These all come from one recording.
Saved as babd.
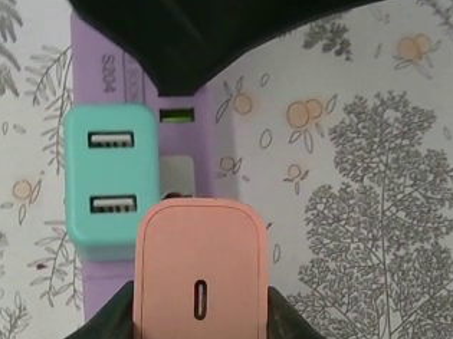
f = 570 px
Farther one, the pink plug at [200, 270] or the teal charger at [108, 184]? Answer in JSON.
{"value": "teal charger"}

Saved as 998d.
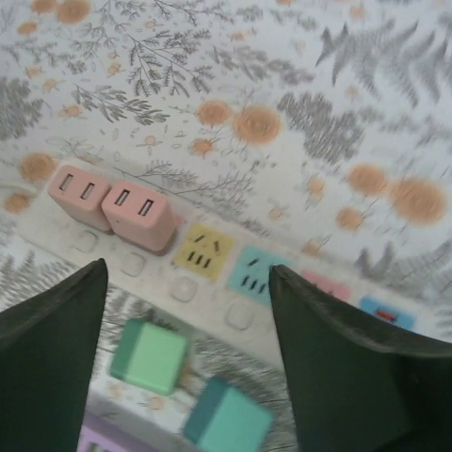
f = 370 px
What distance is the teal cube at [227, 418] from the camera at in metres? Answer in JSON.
{"value_m": 0.228}

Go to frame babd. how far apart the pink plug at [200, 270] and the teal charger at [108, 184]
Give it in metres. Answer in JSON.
{"value_m": 0.051}

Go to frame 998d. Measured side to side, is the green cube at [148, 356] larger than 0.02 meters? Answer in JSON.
{"value": true}

